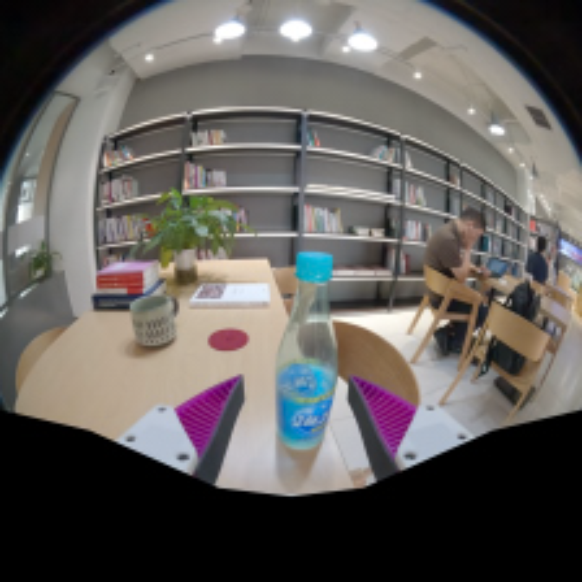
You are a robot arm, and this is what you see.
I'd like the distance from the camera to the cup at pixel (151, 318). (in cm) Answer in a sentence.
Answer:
The depth of the cup at pixel (151, 318) is 38.2 centimeters.
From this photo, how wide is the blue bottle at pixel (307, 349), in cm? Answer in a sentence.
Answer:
To grasp the blue bottle at pixel (307, 349), the gripper must open about 5.1 centimeters.
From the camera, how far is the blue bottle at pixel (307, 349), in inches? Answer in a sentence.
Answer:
Measured from the camera, the blue bottle at pixel (307, 349) is 7.4 inches away.
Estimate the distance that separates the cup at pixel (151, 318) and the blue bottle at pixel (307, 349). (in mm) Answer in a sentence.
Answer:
The actual distance between the cup at pixel (151, 318) and the blue bottle at pixel (307, 349) is close to 347 millimeters.
